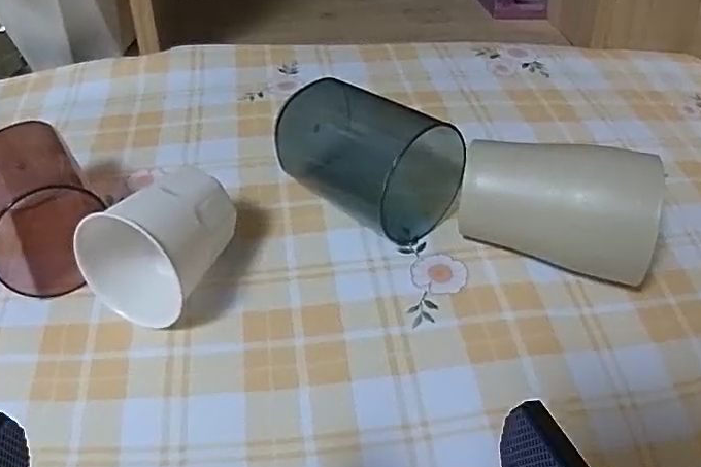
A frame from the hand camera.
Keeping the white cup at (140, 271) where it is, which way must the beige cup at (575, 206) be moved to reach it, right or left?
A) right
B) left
B
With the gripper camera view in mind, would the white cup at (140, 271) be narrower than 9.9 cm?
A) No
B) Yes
B
